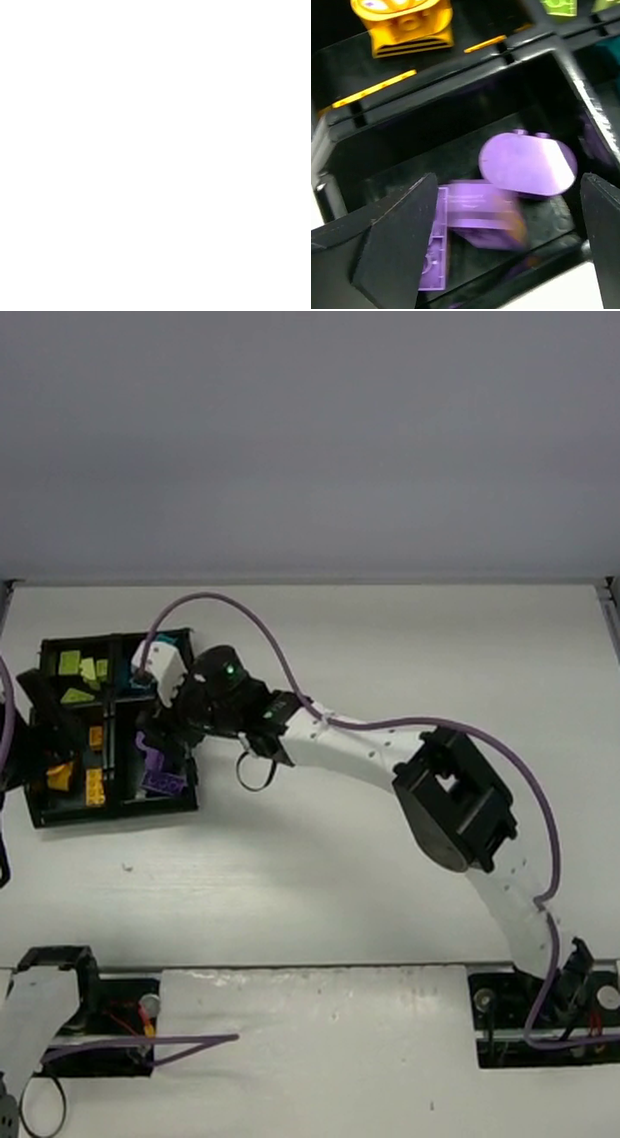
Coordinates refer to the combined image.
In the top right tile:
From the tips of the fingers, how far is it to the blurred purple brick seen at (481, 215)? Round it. 7 cm
